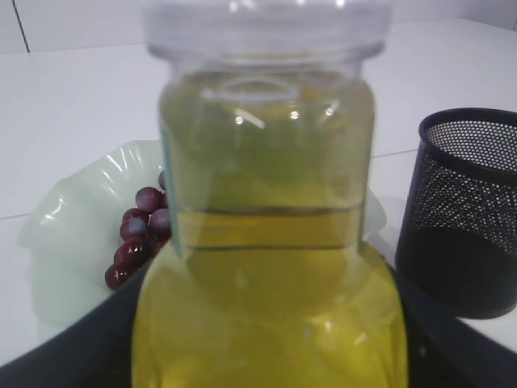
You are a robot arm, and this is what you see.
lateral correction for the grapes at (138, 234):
Left
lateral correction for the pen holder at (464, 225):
Right
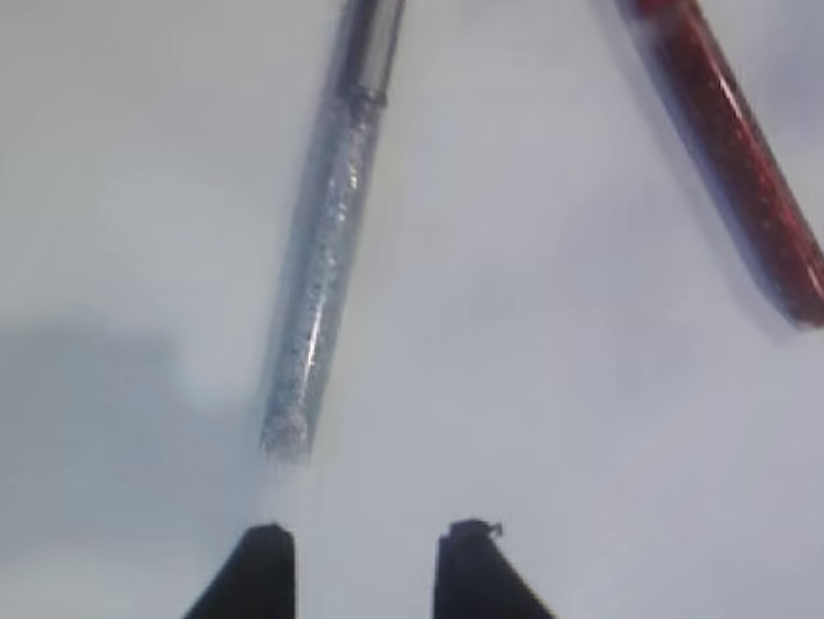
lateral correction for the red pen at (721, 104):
Right
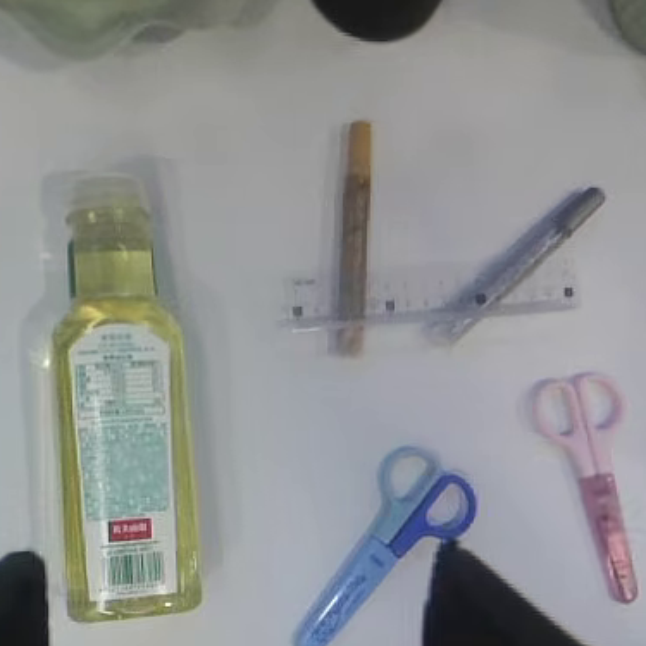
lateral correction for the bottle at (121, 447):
Left
